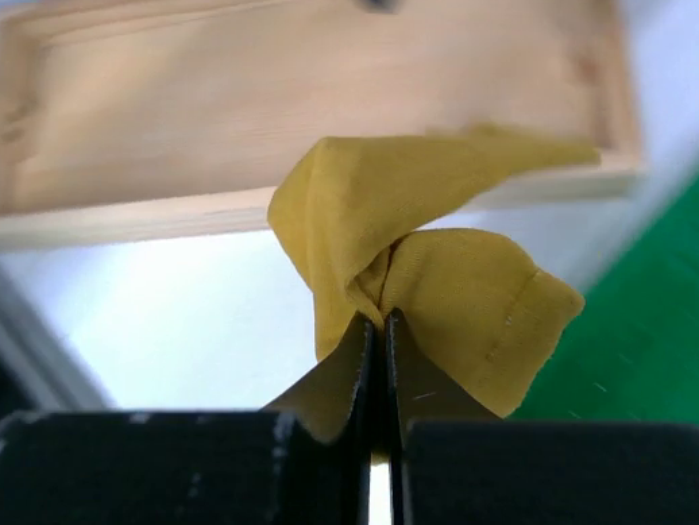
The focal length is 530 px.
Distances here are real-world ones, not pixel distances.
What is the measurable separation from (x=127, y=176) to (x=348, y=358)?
0.449m

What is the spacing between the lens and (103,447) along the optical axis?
36 mm

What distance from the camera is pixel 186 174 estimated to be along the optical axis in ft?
1.564

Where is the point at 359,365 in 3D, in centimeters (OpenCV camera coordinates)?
(0.2, 1.9, 10.1)

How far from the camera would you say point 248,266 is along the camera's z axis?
17.49 inches

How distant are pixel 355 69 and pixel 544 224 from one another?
0.676ft

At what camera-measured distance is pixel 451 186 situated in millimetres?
163

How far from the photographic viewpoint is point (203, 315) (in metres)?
0.447

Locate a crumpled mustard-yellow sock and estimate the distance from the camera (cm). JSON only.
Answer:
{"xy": [409, 244], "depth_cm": 15.0}

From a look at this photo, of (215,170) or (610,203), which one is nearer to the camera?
(610,203)

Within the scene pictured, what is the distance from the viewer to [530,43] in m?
0.411

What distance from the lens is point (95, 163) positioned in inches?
20.00

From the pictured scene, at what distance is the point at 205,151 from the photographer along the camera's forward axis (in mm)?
476

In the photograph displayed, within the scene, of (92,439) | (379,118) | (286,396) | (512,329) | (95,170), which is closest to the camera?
(92,439)

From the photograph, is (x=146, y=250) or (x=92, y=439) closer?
(x=92, y=439)

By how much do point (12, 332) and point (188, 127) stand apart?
242mm

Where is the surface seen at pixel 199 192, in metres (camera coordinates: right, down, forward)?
(-0.130, -0.062, 0.469)

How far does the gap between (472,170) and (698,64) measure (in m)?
0.324
